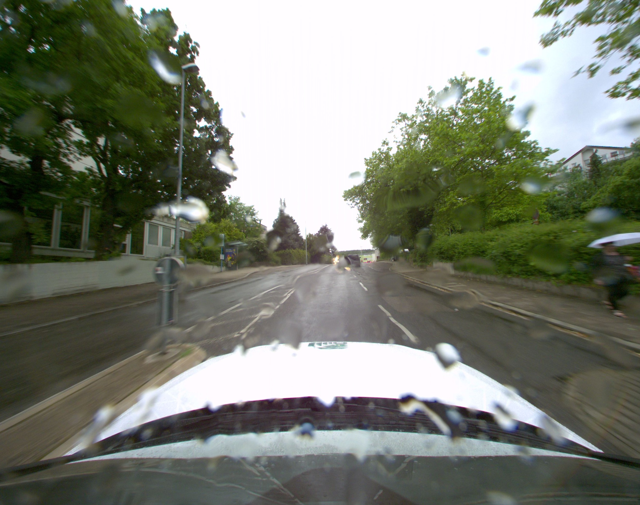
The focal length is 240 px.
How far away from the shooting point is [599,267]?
5.25 metres

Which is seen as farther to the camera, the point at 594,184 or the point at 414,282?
the point at 594,184

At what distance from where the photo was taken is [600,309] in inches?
217

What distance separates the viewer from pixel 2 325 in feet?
17.0

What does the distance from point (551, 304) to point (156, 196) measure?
1706cm

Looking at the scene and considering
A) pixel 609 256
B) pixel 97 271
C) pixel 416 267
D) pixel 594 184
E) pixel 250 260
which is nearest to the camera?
pixel 609 256

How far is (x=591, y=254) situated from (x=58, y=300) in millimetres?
15578

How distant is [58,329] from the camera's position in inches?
207

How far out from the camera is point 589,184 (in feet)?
140

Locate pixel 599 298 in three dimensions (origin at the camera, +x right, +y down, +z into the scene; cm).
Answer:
(638, 109, 555)

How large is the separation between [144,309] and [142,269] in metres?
7.32

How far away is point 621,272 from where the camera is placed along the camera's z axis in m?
5.11

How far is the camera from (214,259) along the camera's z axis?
21.7m

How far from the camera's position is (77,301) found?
7998mm

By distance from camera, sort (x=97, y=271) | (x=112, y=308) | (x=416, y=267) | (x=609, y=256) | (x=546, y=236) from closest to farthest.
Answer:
1. (x=609, y=256)
2. (x=112, y=308)
3. (x=546, y=236)
4. (x=97, y=271)
5. (x=416, y=267)

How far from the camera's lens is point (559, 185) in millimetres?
55631

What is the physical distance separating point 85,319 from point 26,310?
102 inches

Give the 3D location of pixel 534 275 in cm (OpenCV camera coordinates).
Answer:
(750, 84, 854)

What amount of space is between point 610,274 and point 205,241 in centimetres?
2554

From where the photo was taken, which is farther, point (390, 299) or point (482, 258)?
point (482, 258)

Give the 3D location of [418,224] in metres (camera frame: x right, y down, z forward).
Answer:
(9.00, -2.51, 22.99)

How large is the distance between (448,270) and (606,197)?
1060 inches

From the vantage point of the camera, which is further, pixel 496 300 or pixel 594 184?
pixel 594 184
